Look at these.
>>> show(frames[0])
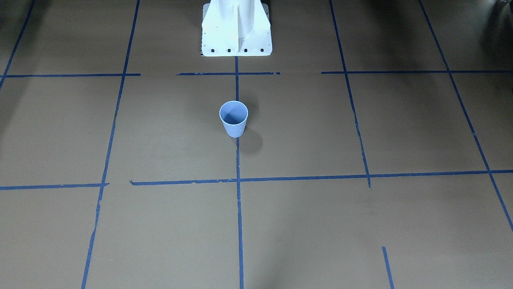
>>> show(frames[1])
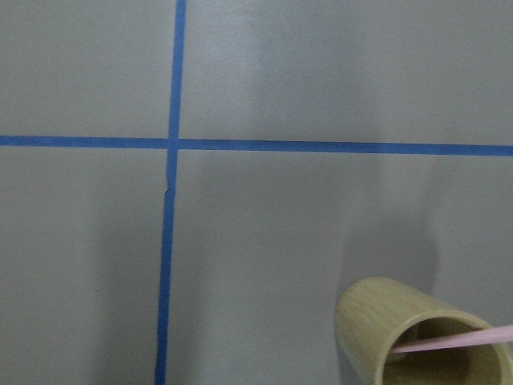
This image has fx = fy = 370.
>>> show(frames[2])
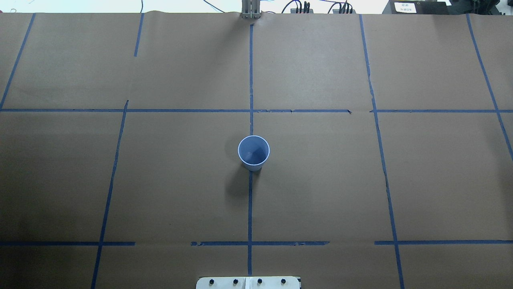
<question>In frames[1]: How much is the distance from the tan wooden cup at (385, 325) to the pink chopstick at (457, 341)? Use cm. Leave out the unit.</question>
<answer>4.4</answer>
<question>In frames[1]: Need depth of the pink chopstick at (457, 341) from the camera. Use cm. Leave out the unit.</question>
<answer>23.5</answer>
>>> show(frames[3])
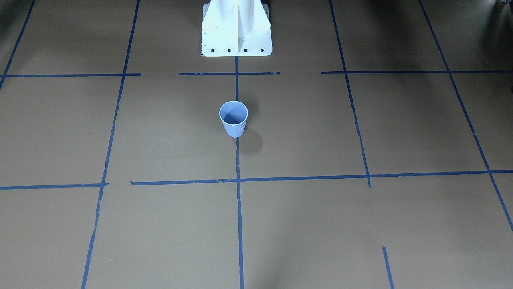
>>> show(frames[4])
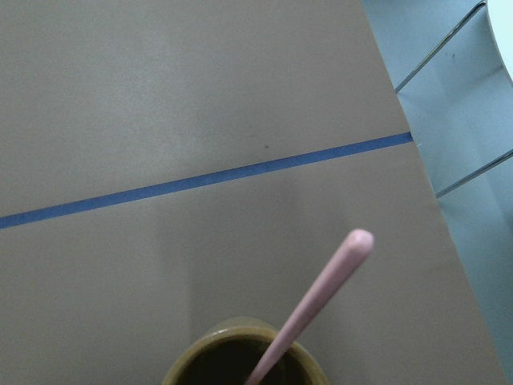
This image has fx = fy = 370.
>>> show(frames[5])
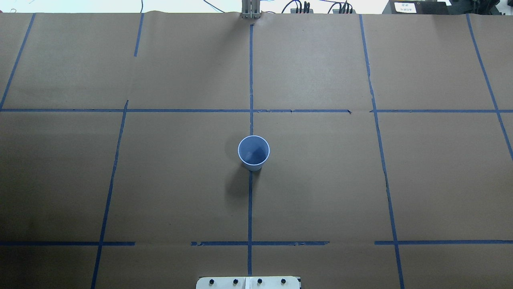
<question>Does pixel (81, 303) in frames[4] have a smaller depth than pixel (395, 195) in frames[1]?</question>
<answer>Yes</answer>
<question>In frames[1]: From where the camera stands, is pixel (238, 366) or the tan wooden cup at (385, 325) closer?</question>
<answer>tan wooden cup at (385, 325)</answer>
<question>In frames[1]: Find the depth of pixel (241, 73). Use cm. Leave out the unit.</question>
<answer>35.9</answer>
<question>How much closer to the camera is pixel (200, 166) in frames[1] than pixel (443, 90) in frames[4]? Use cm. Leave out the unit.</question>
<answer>109.7</answer>
